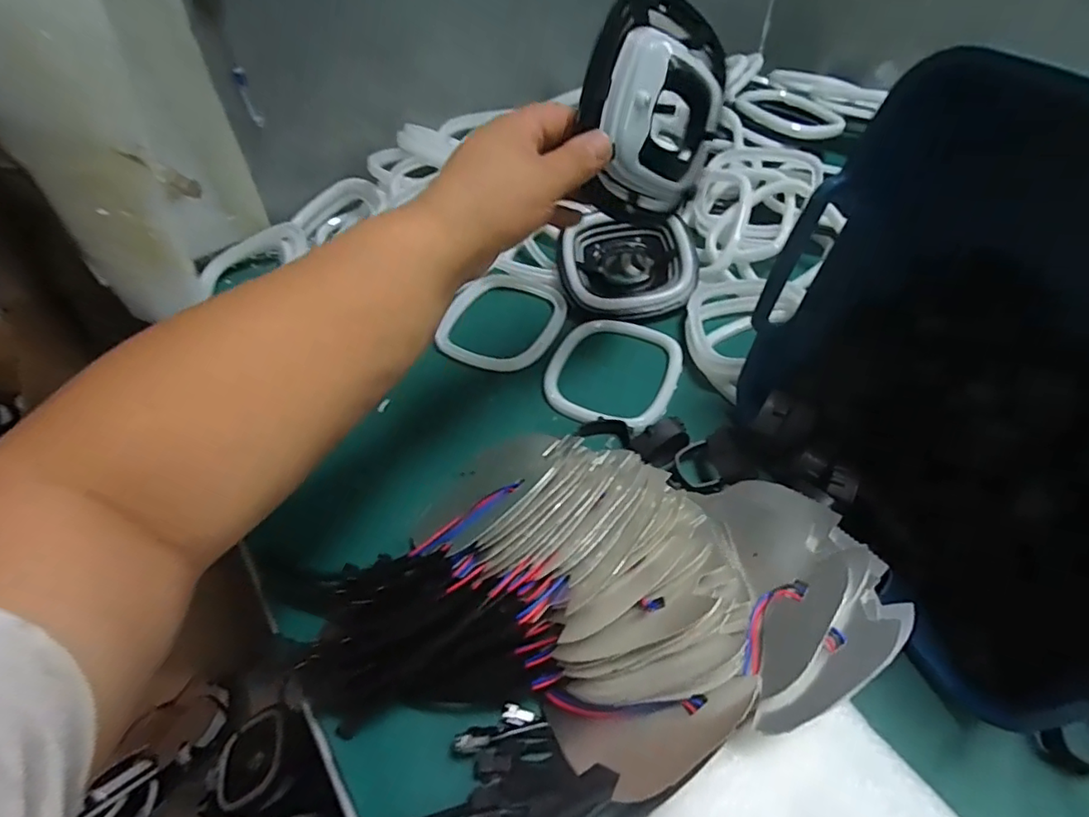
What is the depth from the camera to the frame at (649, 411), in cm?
52.5
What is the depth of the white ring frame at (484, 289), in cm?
57.9
